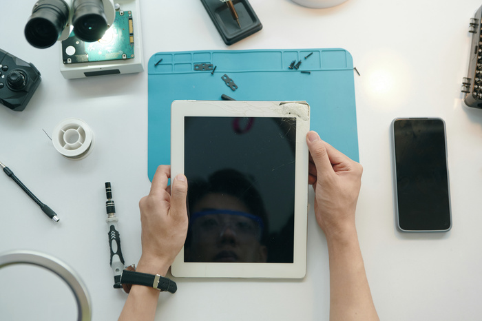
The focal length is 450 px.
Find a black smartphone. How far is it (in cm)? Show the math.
Pixel: (421, 174)
Edge pixels: (416, 118), (425, 231)
Size in the image = √((425 − 416)² + (231 − 118)²) = 113 px
Physical size ≈ 16.7 cm
Distance = focal length × physical size ÷ size in the image = 450 × 16.7 ÷ 113 = 66.5 cm
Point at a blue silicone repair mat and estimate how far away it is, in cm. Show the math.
Pixel: (255, 86)
Edge pixels: (150, 90), (352, 88)
Size in the image = √((352 − 150)² + (90 − 88)²) = 202 px
Physical size ≈ 31.2 cm
Distance = focal length × physical size ÷ size in the image = 450 × 31.2 ÷ 202 = 69.5 cm
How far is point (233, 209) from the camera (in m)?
0.629
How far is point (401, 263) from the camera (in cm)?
65.3
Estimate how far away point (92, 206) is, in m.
0.665
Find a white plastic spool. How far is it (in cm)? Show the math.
Pixel: (73, 138)
Edge pixels: (58, 122), (87, 154)
Size in the image = √((87 − 58)² + (154 − 122)²) = 43 px
Physical size ≈ 6.3 cm
Distance = focal length × physical size ÷ size in the image = 450 × 6.3 ÷ 43 = 65.9 cm
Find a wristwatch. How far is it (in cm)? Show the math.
Pixel: (147, 281)
Edge pixels: (120, 276), (177, 286)
Size in the image = √((177 − 120)² + (286 − 276)²) = 58 px
Physical size ≈ 7.7 cm
Distance = focal length × physical size ÷ size in the image = 450 × 7.7 ÷ 58 = 59.7 cm
